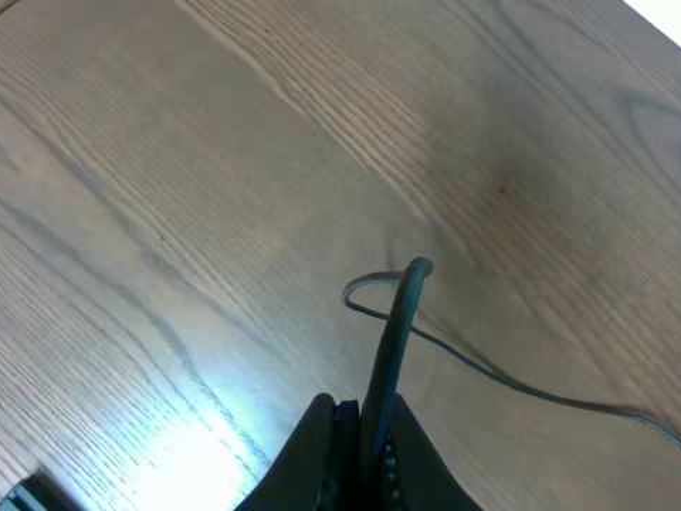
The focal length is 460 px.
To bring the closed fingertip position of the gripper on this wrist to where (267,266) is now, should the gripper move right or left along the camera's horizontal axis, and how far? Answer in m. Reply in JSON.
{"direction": "left", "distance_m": 0.070}

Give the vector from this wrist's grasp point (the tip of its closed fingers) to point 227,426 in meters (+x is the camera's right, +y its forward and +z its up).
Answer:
(-0.100, 0.305, -0.114)

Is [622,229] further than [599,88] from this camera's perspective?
No

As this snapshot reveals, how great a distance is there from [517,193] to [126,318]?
385 mm

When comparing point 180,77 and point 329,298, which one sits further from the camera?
point 180,77

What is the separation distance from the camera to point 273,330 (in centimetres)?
41.7

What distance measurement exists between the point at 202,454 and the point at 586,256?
15.76 inches

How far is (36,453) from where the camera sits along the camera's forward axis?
1.286ft

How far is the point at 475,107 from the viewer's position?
0.467 m

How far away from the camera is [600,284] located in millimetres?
437

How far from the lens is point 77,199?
1.419ft

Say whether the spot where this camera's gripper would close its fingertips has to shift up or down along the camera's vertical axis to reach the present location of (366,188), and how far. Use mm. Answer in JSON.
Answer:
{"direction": "up", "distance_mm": 99}

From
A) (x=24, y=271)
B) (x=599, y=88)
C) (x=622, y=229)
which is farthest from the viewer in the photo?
(x=599, y=88)

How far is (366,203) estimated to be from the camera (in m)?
0.443

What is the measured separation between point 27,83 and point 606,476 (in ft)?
2.151

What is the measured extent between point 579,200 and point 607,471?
256mm

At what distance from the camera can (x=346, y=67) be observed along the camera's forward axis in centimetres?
46.9

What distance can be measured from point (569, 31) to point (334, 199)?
322mm

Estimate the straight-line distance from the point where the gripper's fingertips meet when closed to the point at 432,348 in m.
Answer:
0.338

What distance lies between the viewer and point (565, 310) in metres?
0.431

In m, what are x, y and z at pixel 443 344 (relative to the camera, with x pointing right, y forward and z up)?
(0.095, 0.420, -0.081)

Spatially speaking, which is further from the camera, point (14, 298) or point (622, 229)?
point (622, 229)

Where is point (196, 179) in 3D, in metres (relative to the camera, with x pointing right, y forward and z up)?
(-0.135, 0.440, 0.072)

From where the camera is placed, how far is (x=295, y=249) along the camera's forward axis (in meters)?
0.432

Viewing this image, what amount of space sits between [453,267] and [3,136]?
1.445 ft

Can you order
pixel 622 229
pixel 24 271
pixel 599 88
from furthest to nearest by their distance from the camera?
pixel 599 88, pixel 622 229, pixel 24 271

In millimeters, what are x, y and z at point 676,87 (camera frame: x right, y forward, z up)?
(365, 481, 183)
